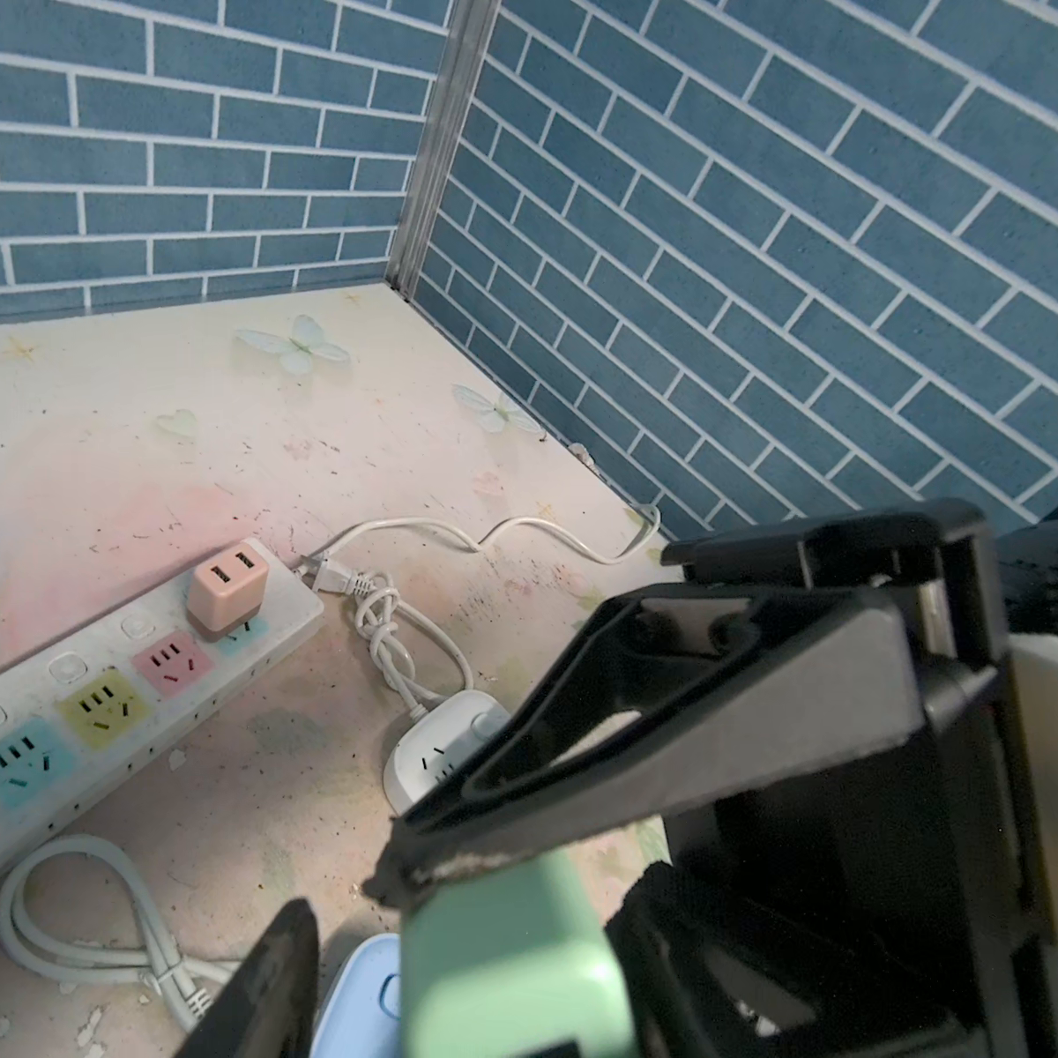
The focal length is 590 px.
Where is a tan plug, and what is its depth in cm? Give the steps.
Location: (224, 592)
Opposite edges: (188, 611), (266, 567)
Span in pixels = sqrt((266 - 188)^2 + (611 - 567)^2) = 90 px
Real span ≈ 5.1 cm
Depth = focal length * real span / span in pixels = 590 * 5.1 / 90 = 33.4 cm
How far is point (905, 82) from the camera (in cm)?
48.9
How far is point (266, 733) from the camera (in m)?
0.380
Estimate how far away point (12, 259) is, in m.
0.509
